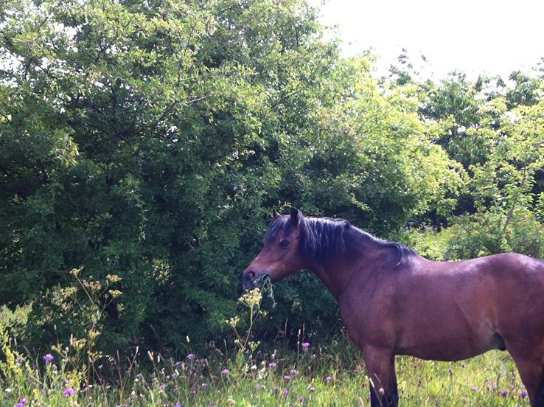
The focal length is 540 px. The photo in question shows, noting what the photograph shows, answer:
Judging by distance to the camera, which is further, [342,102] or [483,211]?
[483,211]

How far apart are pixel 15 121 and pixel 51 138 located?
439mm

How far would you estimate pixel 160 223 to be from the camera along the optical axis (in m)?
6.41

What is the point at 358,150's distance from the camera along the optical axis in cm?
774

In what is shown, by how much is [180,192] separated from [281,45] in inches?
129

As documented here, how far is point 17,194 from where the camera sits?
6.42 meters

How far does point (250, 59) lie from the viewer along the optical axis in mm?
7775

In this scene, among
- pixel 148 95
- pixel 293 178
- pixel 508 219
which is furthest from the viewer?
pixel 508 219

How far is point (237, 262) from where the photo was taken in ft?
22.4

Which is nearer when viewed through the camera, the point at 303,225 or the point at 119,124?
the point at 303,225

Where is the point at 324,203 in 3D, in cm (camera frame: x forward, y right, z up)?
(756, 75, -1)

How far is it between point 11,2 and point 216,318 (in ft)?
13.3

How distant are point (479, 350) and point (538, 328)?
1.70 ft

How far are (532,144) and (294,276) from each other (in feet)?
21.4

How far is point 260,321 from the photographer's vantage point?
23.5 ft

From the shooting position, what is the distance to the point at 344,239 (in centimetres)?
468

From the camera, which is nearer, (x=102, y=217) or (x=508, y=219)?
(x=102, y=217)

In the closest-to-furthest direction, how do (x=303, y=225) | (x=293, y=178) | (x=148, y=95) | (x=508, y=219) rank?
(x=303, y=225)
(x=148, y=95)
(x=293, y=178)
(x=508, y=219)

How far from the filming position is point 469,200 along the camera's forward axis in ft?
60.1

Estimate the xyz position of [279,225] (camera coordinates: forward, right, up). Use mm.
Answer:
(4660, 71, -191)

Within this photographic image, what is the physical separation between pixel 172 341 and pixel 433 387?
3.14 meters

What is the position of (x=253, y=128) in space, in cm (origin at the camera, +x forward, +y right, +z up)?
(668, -22, 90)

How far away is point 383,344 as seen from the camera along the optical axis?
4.25m
